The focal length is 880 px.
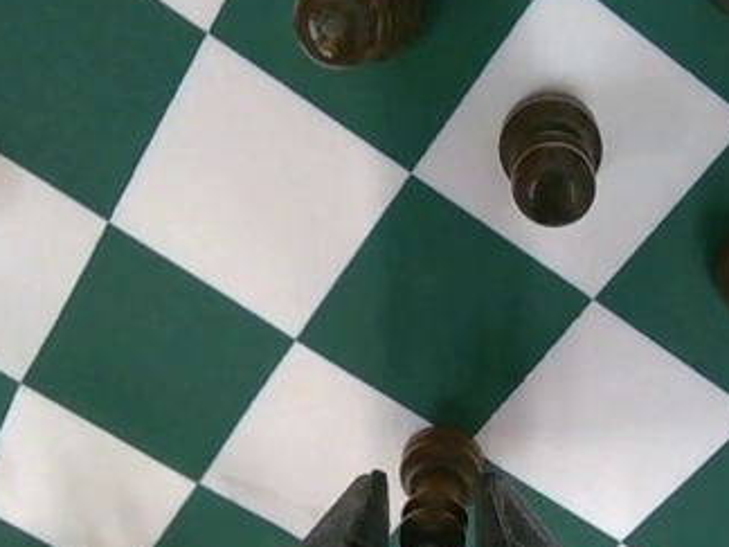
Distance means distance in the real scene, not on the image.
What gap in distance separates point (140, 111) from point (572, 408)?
88 mm

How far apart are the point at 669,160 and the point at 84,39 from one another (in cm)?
9.2

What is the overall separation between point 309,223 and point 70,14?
0.155 feet

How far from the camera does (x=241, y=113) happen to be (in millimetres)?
144

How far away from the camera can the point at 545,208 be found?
116 mm

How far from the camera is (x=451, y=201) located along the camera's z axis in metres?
0.14

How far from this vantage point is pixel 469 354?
6.05 inches

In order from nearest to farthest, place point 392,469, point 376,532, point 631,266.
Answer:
1. point 376,532
2. point 631,266
3. point 392,469

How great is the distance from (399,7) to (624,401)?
3.03 inches

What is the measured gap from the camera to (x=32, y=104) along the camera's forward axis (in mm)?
150

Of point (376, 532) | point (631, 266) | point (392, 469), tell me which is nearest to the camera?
point (376, 532)

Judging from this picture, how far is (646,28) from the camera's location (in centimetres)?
12.9

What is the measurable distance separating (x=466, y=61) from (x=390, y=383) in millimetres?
57

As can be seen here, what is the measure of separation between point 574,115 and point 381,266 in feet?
0.14

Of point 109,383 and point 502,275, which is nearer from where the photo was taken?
point 502,275

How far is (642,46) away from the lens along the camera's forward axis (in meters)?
0.13

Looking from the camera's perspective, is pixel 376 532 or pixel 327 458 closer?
pixel 376 532

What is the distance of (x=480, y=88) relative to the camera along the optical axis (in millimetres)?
137

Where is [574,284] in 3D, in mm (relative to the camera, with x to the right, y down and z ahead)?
(35, 2, 146)

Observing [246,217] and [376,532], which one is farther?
[246,217]

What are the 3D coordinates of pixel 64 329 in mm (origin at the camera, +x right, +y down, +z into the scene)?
(-54, 10, 165)

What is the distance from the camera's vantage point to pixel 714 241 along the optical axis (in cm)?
13.9

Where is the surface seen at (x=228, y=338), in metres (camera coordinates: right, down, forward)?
(-0.024, 0.012, 0.160)
